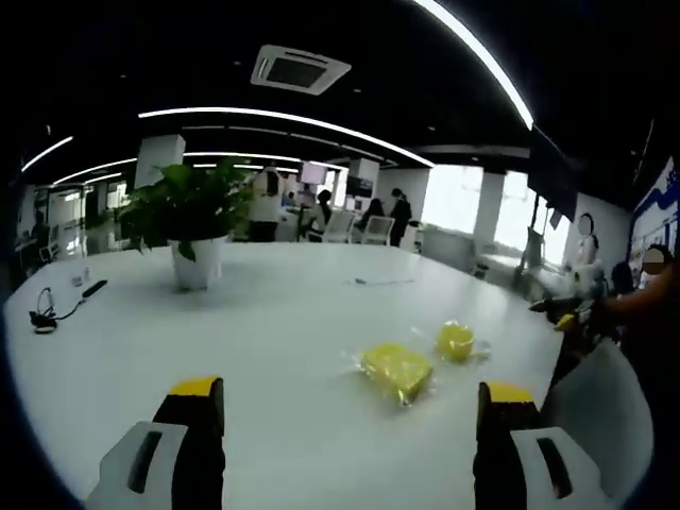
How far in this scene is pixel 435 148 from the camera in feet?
14.031

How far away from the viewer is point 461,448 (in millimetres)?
185

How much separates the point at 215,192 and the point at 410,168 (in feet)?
20.817

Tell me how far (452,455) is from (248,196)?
69.2cm

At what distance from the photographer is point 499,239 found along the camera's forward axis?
13.539 feet

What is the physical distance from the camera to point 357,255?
1074 mm

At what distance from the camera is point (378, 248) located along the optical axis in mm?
1365

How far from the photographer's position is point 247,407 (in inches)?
8.42

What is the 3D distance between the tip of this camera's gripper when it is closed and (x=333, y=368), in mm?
212

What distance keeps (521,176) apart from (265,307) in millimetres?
5433

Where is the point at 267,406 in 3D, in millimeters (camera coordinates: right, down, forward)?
(-101, 154, 225)

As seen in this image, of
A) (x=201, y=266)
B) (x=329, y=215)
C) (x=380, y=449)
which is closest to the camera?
(x=380, y=449)

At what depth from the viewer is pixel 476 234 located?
457.5cm

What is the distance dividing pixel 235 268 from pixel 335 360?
1.611 ft

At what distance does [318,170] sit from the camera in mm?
3297

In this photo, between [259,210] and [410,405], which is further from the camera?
[259,210]

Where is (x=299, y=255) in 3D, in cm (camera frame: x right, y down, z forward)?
(-21.6, -9.1, 90.8)

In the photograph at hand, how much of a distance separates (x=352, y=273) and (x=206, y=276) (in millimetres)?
474

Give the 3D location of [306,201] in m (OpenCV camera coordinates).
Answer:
(-0.704, -1.190, 3.331)

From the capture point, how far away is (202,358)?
0.266 m

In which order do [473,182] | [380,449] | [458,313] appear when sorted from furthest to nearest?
1. [473,182]
2. [458,313]
3. [380,449]

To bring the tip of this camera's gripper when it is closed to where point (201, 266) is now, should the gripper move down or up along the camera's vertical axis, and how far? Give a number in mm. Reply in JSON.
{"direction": "up", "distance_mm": 78}

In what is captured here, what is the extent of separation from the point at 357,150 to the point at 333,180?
1.098 metres

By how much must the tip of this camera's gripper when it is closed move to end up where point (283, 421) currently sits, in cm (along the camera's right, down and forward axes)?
(-7.5, 11.2, 8.5)

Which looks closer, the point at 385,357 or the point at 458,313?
the point at 385,357

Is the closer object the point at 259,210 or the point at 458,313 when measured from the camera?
the point at 458,313

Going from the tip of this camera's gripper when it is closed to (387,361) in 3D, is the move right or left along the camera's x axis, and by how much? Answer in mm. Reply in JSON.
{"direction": "right", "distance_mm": 50}
